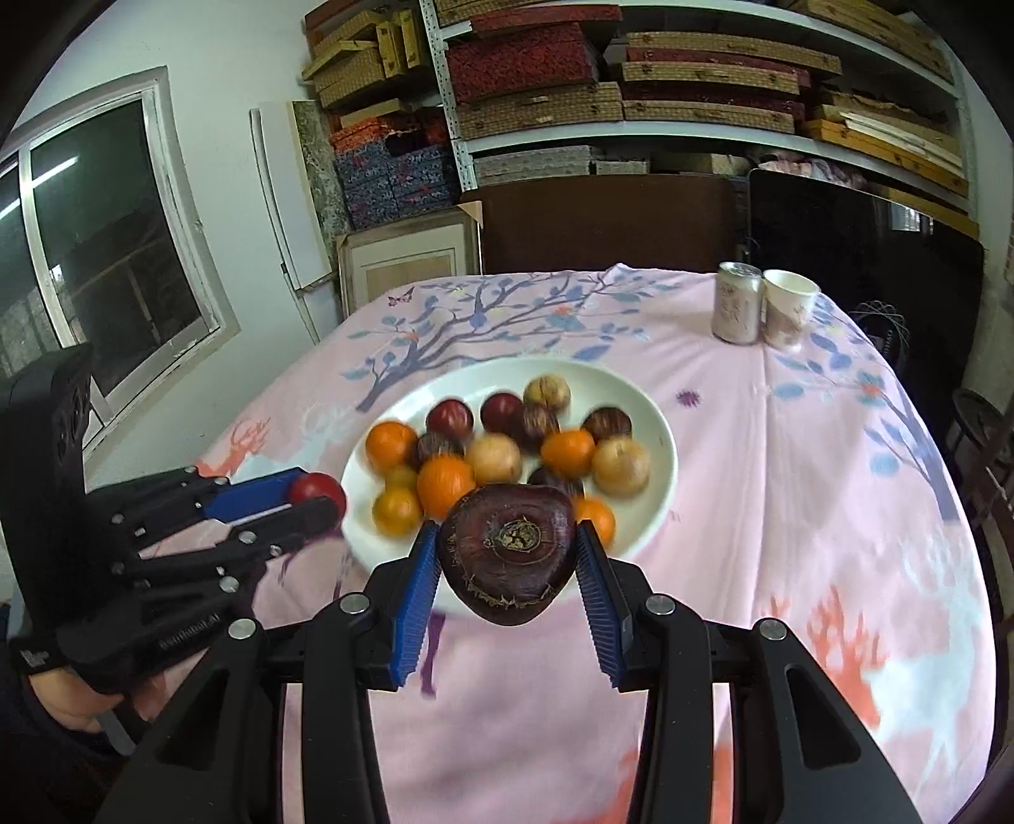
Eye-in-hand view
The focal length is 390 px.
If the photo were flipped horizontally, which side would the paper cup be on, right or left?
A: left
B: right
A
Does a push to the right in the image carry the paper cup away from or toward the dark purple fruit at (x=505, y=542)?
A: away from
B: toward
A
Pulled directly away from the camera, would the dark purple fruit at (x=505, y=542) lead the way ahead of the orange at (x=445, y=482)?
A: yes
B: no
B
